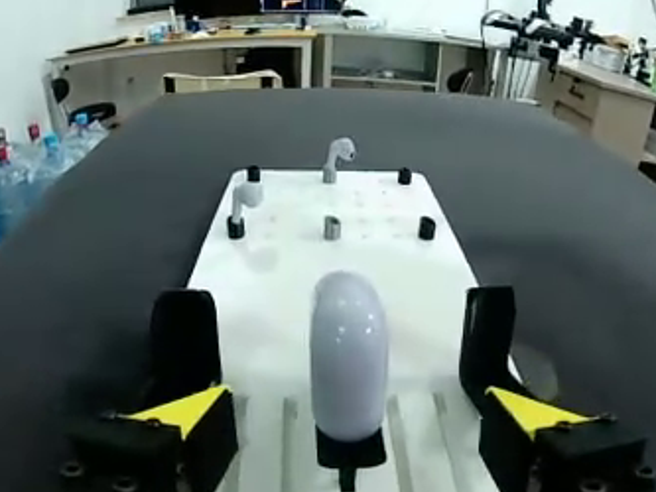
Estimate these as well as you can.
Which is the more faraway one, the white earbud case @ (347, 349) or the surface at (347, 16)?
surface at (347, 16)
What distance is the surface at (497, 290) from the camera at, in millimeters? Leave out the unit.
153
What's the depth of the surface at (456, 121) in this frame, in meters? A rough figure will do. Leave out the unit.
0.52
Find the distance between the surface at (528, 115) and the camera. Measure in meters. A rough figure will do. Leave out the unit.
0.59
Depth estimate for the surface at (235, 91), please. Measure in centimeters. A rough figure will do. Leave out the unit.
64
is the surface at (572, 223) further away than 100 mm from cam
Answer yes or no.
Yes
